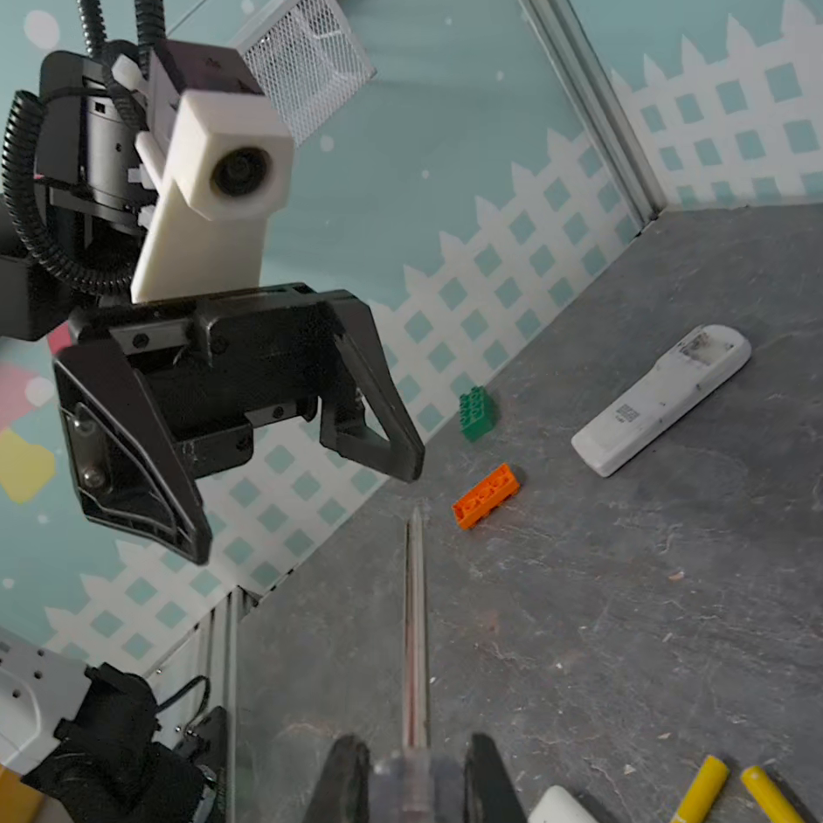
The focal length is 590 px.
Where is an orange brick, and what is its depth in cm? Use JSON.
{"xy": [498, 485], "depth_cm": 53.2}
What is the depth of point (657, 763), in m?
0.297
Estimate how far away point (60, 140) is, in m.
0.252
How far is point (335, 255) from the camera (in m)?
0.708
